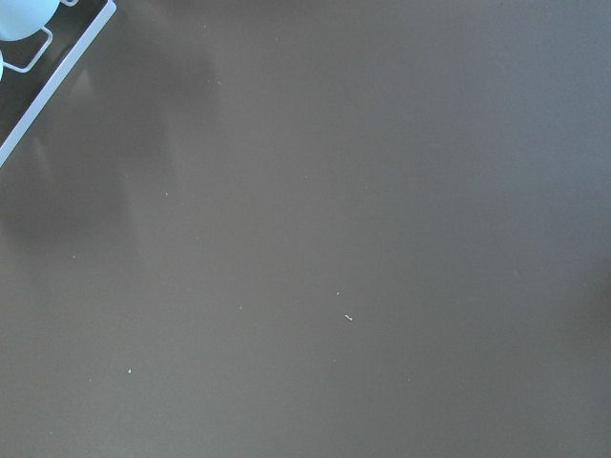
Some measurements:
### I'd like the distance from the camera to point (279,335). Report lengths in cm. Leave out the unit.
40.8

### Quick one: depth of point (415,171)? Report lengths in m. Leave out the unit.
0.404

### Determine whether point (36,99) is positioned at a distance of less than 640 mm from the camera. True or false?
true

